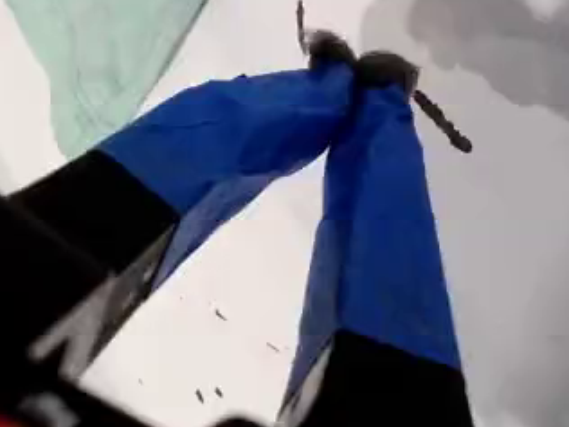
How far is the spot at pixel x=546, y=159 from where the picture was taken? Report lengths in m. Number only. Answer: 0.157
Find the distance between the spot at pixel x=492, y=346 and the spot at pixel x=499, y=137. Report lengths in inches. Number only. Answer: 1.9
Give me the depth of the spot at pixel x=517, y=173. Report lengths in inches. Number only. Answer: 6.4
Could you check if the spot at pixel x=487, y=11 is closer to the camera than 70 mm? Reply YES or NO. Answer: NO
